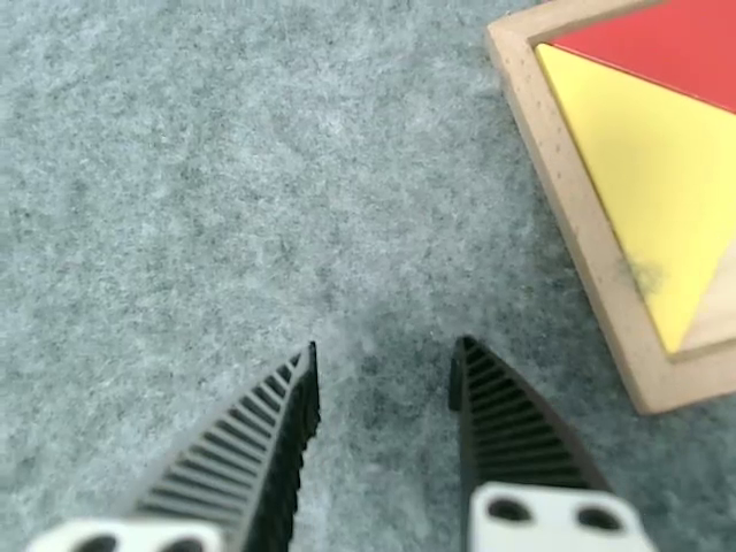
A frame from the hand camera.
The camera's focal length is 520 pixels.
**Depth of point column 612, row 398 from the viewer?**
Roughly 14 centimeters.

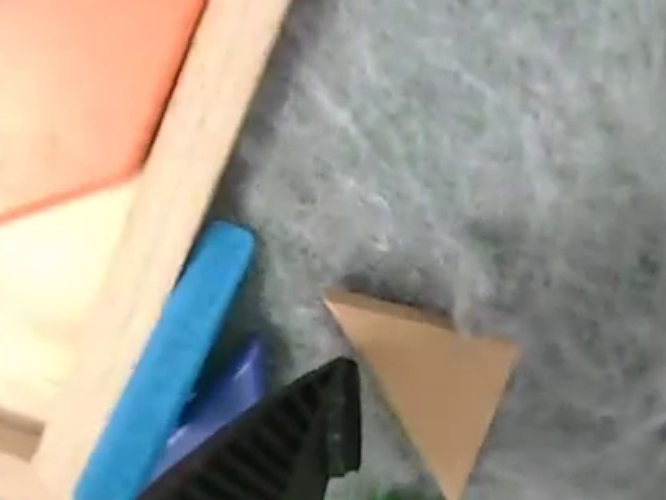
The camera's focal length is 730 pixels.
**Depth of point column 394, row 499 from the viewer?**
Roughly 14 centimeters.

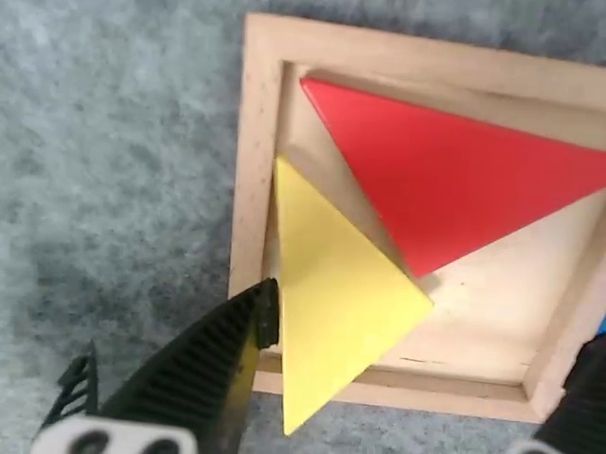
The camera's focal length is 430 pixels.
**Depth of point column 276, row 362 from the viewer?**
Roughly 16 centimeters.

